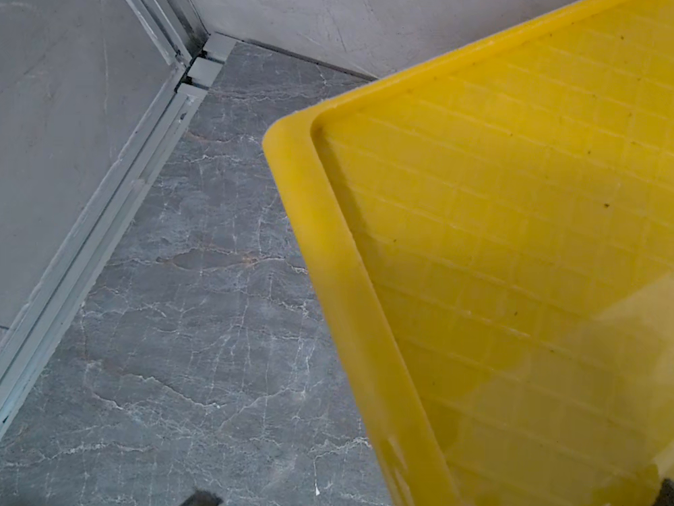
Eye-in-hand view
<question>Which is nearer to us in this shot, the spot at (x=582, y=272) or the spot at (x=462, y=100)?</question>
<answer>the spot at (x=582, y=272)</answer>
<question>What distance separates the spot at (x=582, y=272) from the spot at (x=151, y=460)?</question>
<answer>31.8 centimetres</answer>
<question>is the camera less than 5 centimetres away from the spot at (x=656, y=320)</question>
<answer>no</answer>
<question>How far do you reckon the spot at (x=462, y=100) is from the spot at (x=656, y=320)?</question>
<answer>7.3 centimetres</answer>
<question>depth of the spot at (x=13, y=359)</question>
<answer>41.1 centimetres</answer>
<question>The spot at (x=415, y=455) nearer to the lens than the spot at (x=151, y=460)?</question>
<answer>yes</answer>
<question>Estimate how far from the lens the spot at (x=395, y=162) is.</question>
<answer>11.8 centimetres</answer>
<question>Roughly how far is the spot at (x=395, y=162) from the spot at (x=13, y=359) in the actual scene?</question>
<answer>40.0 centimetres</answer>
